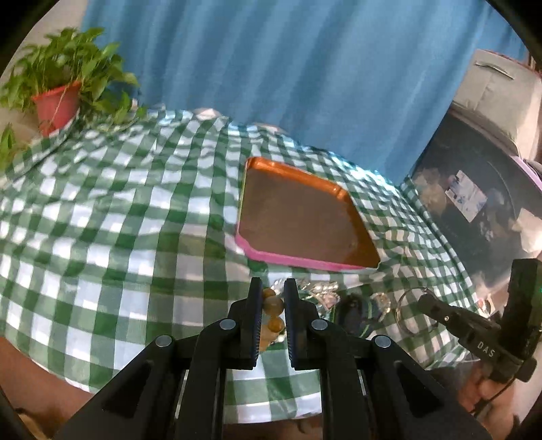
[request] Looking at this photo, would you say point <311, 63> is nearer to the camera than point <309, 390>?
[reply] no
[request] Looking at this photo, would you say point <176, 296> is nearer to the camera than point <390, 334>?
[reply] yes
[request] Looking at this photo, would you say point <261, 141> is nearer to the camera than point <280, 263>?
[reply] no
[request] How far away does point <135, 343> sit from the point where this was shot? Answer in inches. Roughly is fine. Number only.
[reply] 6
